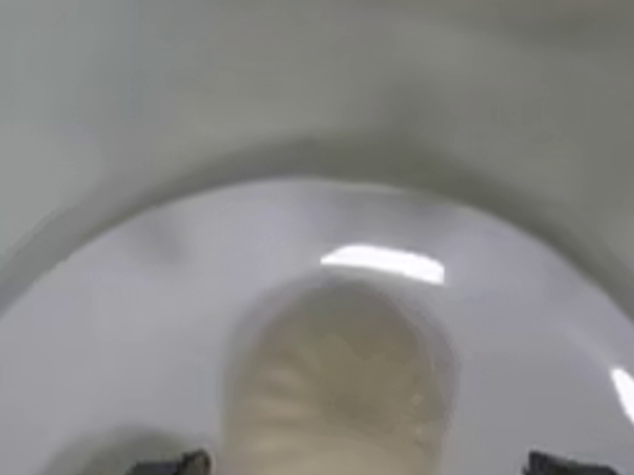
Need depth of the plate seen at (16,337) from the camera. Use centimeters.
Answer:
30 cm
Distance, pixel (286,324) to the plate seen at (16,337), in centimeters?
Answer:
10 cm
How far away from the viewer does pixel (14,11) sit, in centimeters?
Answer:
34 cm
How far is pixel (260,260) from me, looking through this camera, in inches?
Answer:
12 in
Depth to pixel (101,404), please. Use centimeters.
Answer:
31 cm
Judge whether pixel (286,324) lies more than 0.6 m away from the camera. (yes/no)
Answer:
No
